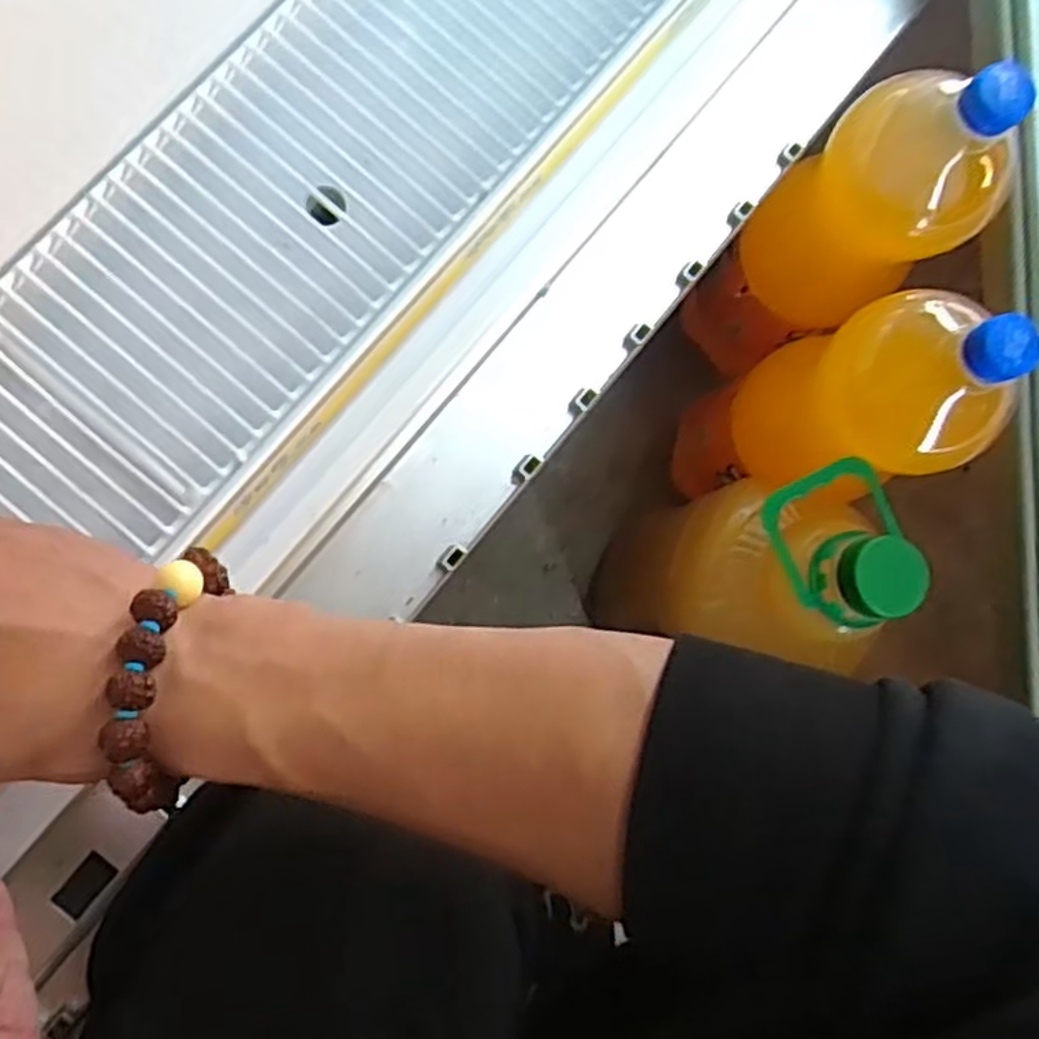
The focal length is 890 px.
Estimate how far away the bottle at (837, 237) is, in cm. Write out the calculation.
Endpoints: (1022, 66), (719, 369)
Actual span ≈ 26.1 cm
Span in pixels = sqrt((1022 - 719)^2 + (369 - 66)^2) = 429 px
Distance = focal length * actual span / span in pixels = 890 * 26.1 / 429 = 54.1 cm
